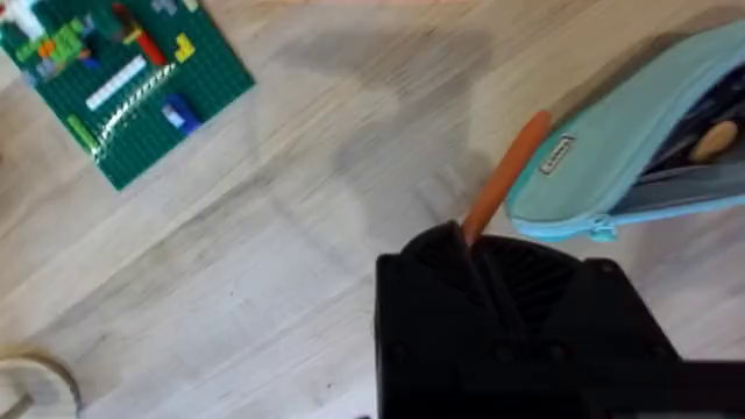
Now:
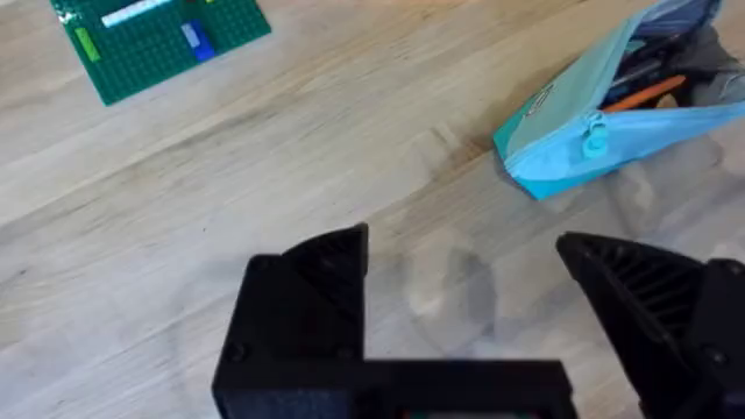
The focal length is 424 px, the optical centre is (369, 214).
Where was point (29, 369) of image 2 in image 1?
[133, 402]
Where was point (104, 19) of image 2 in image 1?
[88, 102]
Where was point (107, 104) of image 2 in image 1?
[118, 189]
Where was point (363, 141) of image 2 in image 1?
[366, 196]
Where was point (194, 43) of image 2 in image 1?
[177, 122]
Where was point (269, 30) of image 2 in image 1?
[252, 83]
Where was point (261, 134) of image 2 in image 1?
[265, 200]
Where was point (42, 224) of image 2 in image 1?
[104, 299]
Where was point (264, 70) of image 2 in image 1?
[255, 131]
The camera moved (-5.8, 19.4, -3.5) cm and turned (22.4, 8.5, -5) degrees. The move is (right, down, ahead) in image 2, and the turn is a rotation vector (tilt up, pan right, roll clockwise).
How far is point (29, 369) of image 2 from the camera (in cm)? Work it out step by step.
Match in image 1: (133, 402)
Lens distortion: small
With the camera's turn undone = (133, 402) rotated by (-22.4, -8.5, 5) degrees = (-94, 667)
Shift in y = 667 - 369 = 298 px
Pixels from centre = 667 - 214 = 453 px
Depth = (focal length · move down - pixels from centre · move ahead) / shift = (424 · 19.4 - 453 · (-3.5)) / 298 = (8225.6 - (-1585.5)) / 298 = 9811.1 / 298 = 32.9 cm
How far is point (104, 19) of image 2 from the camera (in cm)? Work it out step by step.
Match in image 1: (88, 102)
Lens distortion: small
With the camera's turn undone = (88, 102) rotated by (-22.4, -8.5, 5) degrees = (5, 239)
Shift in y = 239 - 19 = 220 px
Pixels from centre = 239 - 214 = 25 px
Depth = (focal length · move down - pixels from centre · move ahead) / shift = (424 · 19.4 - 25 · (-3.5)) / 220 = (8225.6 - (-87.5)) / 220 = 8313.1 / 220 = 37.8 cm
